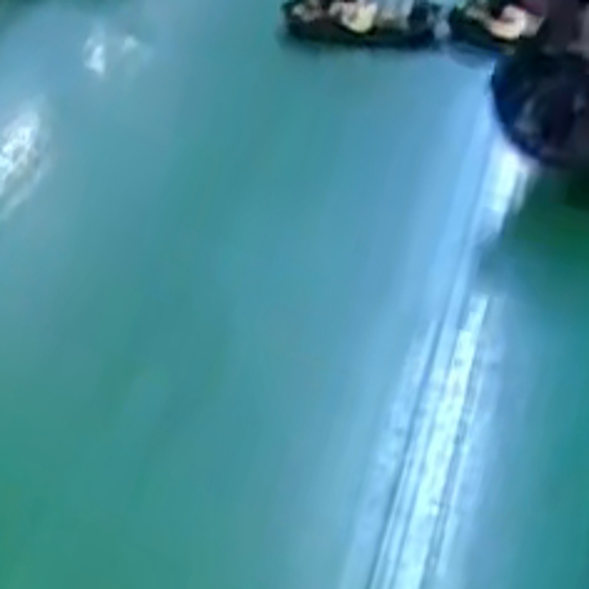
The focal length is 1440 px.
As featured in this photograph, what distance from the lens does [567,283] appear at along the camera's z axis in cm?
68.0

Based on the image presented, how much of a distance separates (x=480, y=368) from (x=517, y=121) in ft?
0.573

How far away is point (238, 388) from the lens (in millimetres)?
914

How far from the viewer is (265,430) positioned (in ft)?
3.050

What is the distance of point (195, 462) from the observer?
0.940 meters

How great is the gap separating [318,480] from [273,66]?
0.888 feet

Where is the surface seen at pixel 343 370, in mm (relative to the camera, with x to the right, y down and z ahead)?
(30, 47, 896)

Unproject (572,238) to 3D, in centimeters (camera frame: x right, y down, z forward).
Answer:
(12.5, -2.5, 67.0)

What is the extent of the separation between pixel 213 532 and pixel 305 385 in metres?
0.131

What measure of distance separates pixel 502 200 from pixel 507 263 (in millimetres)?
29

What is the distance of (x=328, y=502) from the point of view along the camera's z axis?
95.1 cm

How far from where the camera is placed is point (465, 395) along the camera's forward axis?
54.3 cm

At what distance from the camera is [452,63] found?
32.14 inches

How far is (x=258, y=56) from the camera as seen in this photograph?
2.872ft

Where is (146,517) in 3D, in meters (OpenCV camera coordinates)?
(-0.099, 0.149, 0.947)

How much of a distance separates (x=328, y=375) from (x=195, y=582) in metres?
0.182

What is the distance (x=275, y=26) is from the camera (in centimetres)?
87.6
